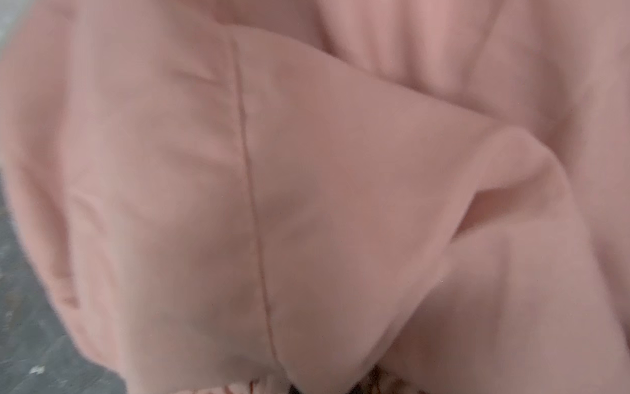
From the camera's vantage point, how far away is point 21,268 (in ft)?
1.136

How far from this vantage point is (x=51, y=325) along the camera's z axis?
12.73 inches

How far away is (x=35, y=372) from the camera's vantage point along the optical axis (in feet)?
1.042

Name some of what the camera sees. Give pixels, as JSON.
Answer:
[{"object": "pink shorts", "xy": [334, 133]}]

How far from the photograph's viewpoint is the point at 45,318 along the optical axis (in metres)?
0.326

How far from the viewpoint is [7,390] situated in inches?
12.66
